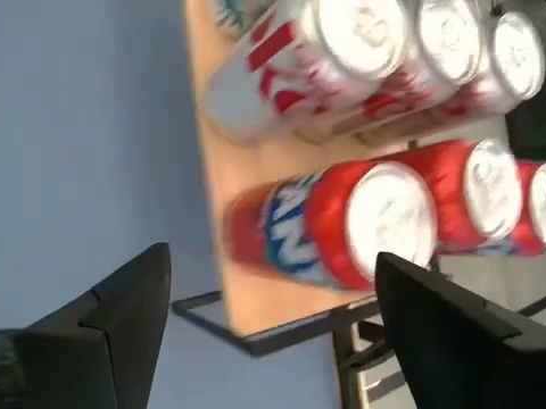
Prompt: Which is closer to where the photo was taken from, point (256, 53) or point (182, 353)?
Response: point (256, 53)

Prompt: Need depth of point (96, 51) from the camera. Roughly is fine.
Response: 352 mm

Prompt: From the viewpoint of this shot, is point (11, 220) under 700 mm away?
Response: yes

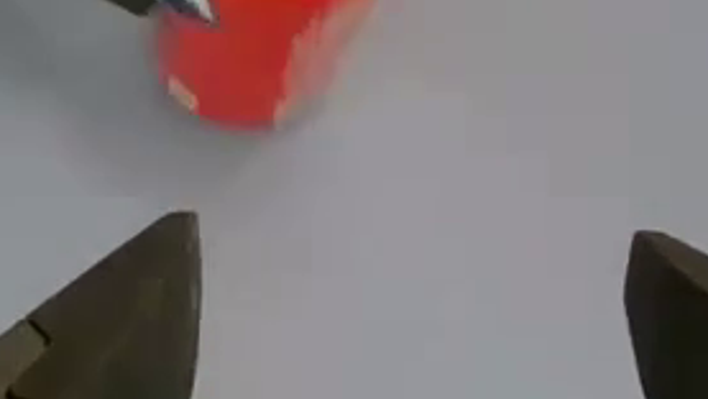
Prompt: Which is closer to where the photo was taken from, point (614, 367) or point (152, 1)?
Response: point (152, 1)

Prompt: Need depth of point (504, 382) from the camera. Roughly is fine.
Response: 296 mm

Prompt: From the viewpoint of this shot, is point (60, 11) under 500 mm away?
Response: yes

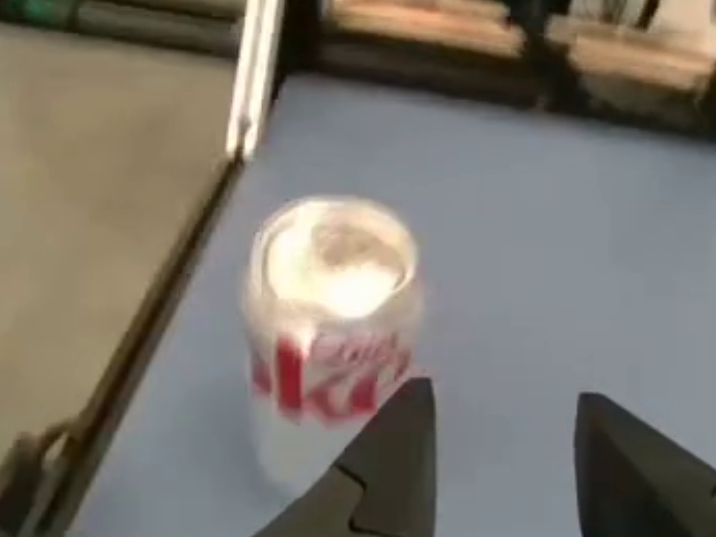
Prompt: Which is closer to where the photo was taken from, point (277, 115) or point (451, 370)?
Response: point (451, 370)

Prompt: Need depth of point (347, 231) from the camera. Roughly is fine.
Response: 236 mm

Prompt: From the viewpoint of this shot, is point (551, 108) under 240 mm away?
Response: no

